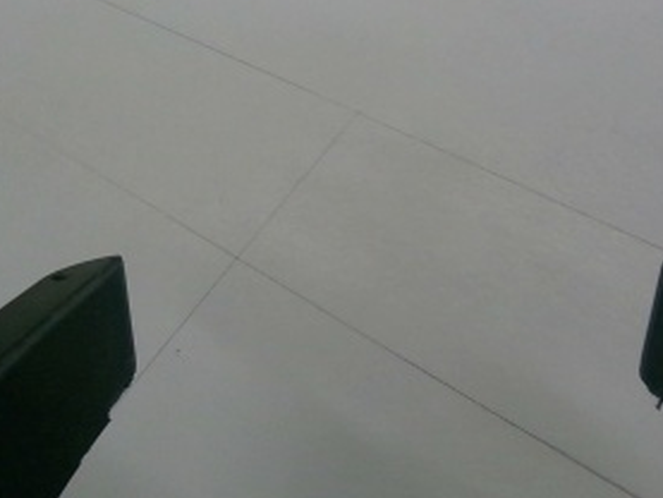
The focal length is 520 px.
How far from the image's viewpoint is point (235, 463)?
0.591 ft

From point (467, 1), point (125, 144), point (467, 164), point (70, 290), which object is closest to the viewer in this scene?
point (70, 290)

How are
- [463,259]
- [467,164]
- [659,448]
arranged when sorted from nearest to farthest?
[659,448] → [463,259] → [467,164]

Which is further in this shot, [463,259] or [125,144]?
[125,144]

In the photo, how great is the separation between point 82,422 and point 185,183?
0.570ft

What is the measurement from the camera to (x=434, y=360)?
191mm

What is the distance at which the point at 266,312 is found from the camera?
20.6cm

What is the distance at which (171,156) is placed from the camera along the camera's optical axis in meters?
0.25

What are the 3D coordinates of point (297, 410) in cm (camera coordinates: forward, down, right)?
(18.7, 5.8, -1.2)

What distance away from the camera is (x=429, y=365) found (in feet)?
0.62

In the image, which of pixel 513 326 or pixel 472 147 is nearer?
pixel 513 326

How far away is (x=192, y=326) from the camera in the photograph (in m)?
0.20

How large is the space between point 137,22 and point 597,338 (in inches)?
11.18

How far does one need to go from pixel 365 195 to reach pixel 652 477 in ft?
0.48

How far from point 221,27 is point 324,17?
0.06 metres

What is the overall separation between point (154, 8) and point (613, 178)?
261 millimetres

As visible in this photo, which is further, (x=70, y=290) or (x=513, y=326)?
(x=513, y=326)

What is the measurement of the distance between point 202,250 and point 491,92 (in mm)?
155

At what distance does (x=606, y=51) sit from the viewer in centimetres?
25.7

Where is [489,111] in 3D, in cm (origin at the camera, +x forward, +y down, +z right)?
(24.5, -6.5, 7.5)

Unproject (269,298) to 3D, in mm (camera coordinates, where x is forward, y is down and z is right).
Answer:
(208, 20, -25)

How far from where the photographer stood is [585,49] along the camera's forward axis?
0.26 m

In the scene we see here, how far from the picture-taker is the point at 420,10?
282 millimetres
